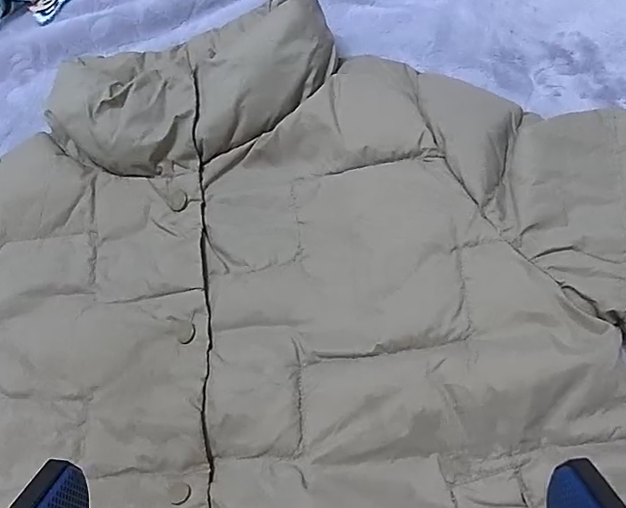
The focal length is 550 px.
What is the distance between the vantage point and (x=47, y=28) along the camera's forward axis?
52.2 centimetres

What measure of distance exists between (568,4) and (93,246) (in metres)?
0.45

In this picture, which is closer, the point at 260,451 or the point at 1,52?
the point at 260,451

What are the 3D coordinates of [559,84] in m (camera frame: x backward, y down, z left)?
(-0.383, -0.136, -0.191)

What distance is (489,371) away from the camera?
11.02 inches

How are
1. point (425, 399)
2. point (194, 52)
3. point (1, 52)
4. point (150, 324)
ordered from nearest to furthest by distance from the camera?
point (425, 399)
point (150, 324)
point (194, 52)
point (1, 52)

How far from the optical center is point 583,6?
0.41 metres

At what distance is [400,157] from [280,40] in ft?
0.40

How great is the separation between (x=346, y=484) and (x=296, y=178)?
0.668ft

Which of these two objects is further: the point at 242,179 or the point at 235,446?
the point at 242,179

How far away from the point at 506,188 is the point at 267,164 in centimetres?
16.4

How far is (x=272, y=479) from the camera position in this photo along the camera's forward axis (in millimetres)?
282

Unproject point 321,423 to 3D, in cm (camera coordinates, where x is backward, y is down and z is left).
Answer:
(-29.5, 9.4, -0.4)

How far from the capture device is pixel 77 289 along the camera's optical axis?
0.37 meters

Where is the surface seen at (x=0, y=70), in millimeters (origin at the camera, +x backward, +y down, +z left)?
(-522, -216, 350)

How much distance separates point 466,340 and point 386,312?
0.05 m

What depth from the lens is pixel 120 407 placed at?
1.053ft

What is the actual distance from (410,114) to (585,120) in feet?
0.40

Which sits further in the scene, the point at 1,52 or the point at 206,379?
the point at 1,52

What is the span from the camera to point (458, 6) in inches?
17.10

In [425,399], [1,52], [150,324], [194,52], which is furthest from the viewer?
[1,52]

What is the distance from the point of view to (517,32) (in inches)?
16.26

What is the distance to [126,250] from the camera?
382 millimetres
